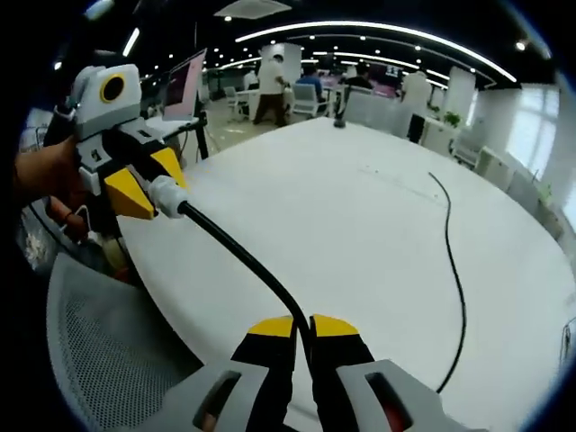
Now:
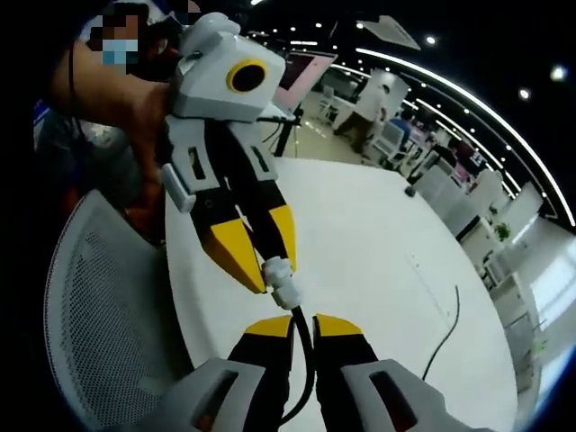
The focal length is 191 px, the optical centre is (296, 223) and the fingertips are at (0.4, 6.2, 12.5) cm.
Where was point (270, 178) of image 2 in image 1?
[153, 139]
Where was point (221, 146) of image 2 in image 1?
[115, 141]
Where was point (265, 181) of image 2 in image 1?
[149, 142]
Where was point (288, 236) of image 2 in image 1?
[171, 165]
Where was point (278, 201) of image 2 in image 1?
[158, 147]
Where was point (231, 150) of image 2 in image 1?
[122, 140]
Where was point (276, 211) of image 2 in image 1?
[158, 154]
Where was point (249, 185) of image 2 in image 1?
[135, 149]
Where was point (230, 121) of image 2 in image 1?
[118, 124]
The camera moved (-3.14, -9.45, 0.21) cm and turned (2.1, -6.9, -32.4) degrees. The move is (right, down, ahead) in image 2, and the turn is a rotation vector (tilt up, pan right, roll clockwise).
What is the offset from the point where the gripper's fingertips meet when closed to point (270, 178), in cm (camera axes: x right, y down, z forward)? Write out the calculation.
In image 1: (153, 139)
Lens distortion: too large to triangulate
Estimated depth ≈ 14.1 cm
Right of the camera = (x − centre x) × depth / focal length = (270 − 296) × 14.1 / 191 = -1.9 cm
Down from the camera = (y − centre y) × depth / focal length = (178 − 223) × 14.1 / 191 = -3.3 cm
Offset = (right, down, depth) − fingertips = (-1.9, -3.3, 14.1) − (0.4, 6.2, 12.5) = (-2.3, -9.5, 1.6) cm
If I closed now, would that point be between the fingertips? no
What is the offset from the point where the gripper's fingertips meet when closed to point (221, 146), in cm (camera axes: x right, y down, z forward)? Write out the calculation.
In image 1: (115, 141)
Lens distortion: too large to triangulate
Estimated depth ≈ 13.7 cm
Right of the camera ≈ -6.0 cm
Down from the camera ≈ -6.2 cm
Offset = (right, down, depth) − fingertips = (-6.0, -6.2, 13.7) − (0.4, 6.2, 12.5) = (-6.4, -12.4, 1.2) cm
If I closed now, would that point be between the fingertips? no
